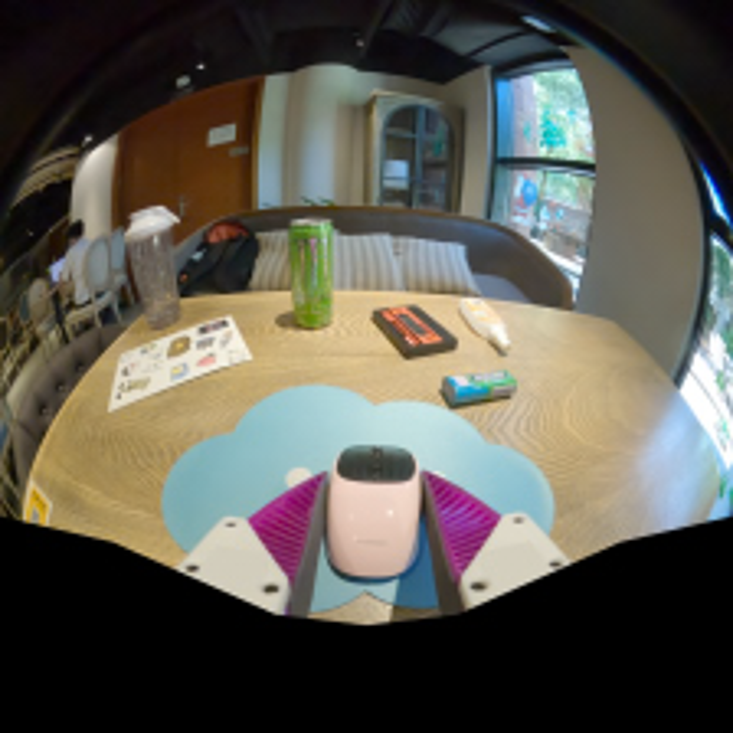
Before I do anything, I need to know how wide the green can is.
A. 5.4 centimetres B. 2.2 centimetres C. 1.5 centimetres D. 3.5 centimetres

A

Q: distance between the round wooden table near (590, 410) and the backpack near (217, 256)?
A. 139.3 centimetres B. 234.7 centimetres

A

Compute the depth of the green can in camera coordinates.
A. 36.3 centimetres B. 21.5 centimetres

A

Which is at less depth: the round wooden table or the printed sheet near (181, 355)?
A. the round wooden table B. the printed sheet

A

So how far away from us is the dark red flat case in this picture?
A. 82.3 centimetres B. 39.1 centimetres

B

